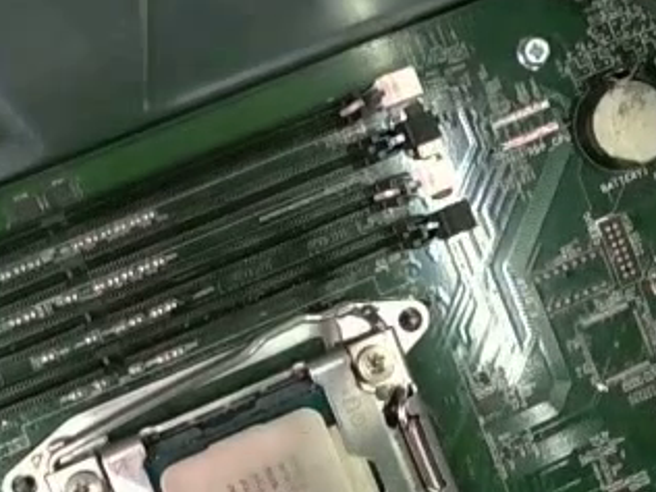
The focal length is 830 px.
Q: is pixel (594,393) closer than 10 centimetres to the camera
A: no
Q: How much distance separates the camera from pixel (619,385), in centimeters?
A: roughly 20.6 centimetres
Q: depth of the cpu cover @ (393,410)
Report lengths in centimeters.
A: roughly 18.7 centimetres
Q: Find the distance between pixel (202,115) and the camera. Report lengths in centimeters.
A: roughly 18.2 centimetres
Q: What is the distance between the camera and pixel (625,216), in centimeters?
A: roughly 20.7 centimetres
